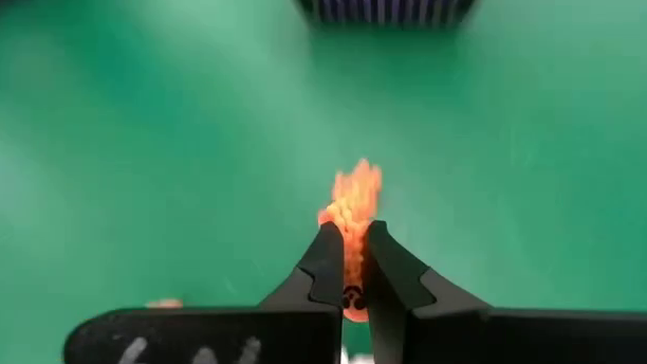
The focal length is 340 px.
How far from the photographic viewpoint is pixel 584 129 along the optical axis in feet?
0.494

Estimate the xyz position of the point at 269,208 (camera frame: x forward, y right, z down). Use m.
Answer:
(0.161, -0.025, 0.013)

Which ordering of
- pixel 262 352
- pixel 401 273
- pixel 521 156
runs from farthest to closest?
pixel 521 156 > pixel 401 273 > pixel 262 352

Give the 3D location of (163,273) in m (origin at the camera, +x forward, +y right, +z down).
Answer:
(0.157, -0.074, 0.042)

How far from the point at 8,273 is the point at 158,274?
0.269ft

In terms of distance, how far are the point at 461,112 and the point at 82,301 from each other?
19.8 centimetres

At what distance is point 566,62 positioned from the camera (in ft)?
0.540

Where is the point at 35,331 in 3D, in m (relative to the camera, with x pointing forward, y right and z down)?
(0.156, -0.133, 0.069)

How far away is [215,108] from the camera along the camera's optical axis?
0.187 m

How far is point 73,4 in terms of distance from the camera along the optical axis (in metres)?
0.238

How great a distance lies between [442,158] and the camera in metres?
0.156

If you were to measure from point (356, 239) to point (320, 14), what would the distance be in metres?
0.145

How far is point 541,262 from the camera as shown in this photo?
0.439ft

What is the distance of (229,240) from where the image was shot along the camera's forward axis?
15.8cm

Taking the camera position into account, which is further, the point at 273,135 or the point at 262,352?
the point at 273,135

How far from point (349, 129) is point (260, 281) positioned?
0.082 meters

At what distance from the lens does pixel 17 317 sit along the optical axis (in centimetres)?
16.0

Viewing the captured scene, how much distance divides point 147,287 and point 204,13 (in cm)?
16.6

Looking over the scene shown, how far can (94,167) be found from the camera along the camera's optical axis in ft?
0.606

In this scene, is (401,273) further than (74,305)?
No

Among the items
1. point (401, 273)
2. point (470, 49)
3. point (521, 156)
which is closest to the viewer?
point (401, 273)

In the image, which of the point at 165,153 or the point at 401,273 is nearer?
the point at 401,273

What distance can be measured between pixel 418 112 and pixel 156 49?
0.163 m
